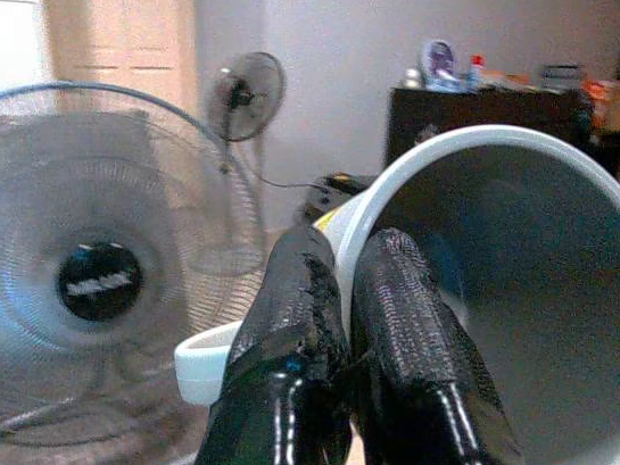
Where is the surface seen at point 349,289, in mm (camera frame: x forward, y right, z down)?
(85, 7, 10)

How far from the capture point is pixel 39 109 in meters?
0.500

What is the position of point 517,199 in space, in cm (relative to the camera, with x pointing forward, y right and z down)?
(11.4, 5.0, -0.8)

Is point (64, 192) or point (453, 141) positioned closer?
point (453, 141)

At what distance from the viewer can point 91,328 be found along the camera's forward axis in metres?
0.543

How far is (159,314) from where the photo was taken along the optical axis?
1.932ft

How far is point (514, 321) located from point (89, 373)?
54.8 centimetres

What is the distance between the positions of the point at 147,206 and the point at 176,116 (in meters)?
0.115

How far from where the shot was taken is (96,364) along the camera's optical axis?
0.560m

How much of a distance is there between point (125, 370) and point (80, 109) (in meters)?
0.316

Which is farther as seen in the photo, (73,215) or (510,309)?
(73,215)

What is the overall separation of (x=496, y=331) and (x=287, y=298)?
0.332 ft

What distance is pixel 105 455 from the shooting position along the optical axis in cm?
65.3

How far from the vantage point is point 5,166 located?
0.488 meters

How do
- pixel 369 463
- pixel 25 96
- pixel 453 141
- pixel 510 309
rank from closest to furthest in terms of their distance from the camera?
pixel 369 463 < pixel 453 141 < pixel 510 309 < pixel 25 96

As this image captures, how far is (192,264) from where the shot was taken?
594mm

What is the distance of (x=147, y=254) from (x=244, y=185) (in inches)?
5.79

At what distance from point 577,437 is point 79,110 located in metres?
0.551

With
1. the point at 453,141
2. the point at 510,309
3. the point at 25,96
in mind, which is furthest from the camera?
the point at 25,96

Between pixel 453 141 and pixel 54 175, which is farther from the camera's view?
pixel 54 175

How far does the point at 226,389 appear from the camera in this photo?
0.062 m

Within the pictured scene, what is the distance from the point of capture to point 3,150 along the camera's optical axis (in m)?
0.488

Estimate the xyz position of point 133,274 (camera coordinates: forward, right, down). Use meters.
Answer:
(0.545, -0.205, 0.049)
